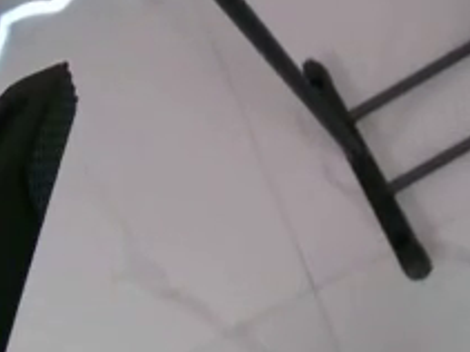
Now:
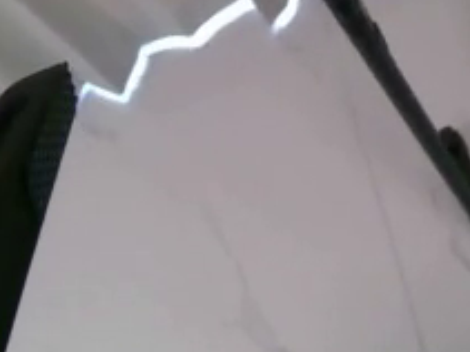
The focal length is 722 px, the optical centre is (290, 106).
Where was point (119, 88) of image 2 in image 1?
out of view
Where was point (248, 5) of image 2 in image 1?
out of view
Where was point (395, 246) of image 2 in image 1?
[272, 178]
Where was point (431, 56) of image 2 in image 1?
out of view
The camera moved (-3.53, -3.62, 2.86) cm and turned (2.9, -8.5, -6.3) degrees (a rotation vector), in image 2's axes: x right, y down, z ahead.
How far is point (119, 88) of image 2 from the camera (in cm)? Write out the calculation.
In image 1: out of view, so can't triangulate
Estimated depth ≈ 153.1 cm
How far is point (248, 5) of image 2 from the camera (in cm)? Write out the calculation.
In image 1: out of view, so can't triangulate
Estimated depth ≈ 148.1 cm
